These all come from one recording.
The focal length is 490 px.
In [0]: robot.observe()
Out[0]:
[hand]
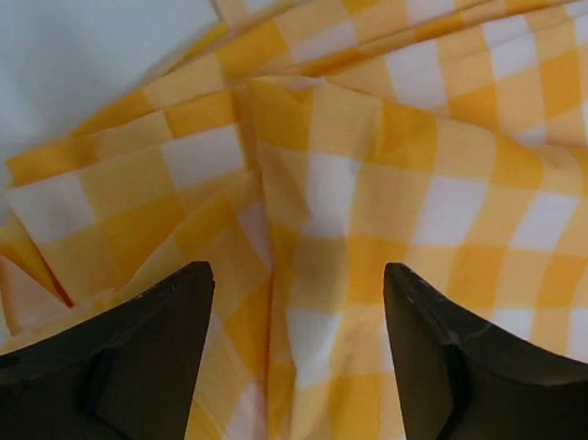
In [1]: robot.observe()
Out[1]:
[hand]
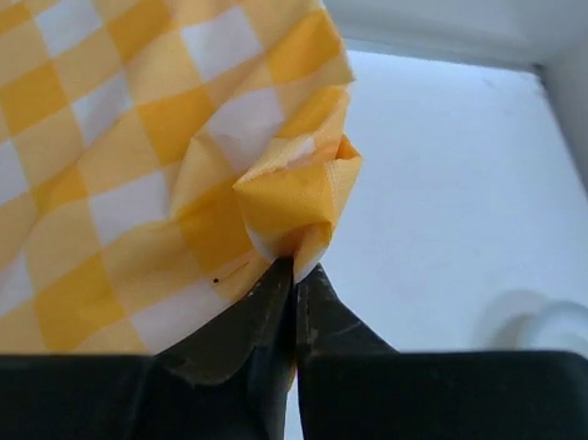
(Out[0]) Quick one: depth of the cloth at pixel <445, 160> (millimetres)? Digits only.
169
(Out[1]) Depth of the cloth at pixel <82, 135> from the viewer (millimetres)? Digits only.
216
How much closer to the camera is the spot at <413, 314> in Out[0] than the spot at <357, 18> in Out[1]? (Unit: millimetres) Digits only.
373
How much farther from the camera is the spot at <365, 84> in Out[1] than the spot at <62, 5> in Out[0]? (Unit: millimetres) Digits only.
327
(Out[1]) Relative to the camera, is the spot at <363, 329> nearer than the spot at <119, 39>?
Yep
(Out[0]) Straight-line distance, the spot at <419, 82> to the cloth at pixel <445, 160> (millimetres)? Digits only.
32
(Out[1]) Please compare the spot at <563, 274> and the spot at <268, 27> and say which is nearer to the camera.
spot at <268, 27>
